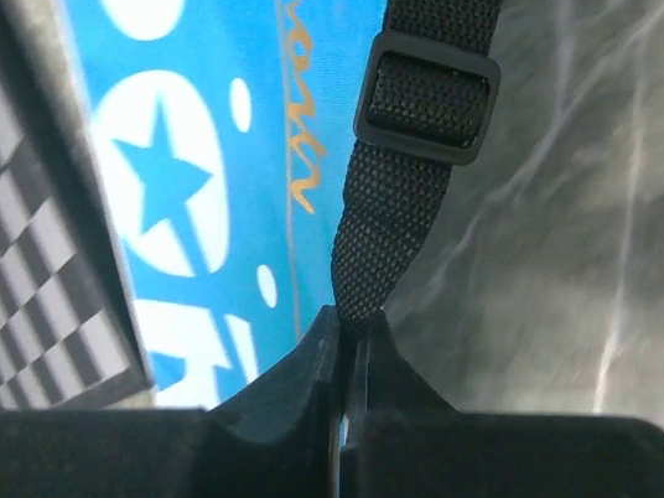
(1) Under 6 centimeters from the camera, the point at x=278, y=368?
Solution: no
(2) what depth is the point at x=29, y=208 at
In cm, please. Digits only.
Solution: 33
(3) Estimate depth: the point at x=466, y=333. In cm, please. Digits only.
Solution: 18
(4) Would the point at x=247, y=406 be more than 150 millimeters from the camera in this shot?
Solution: no
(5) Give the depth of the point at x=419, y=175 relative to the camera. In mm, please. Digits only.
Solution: 115
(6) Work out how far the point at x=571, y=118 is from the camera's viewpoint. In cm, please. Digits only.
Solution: 14
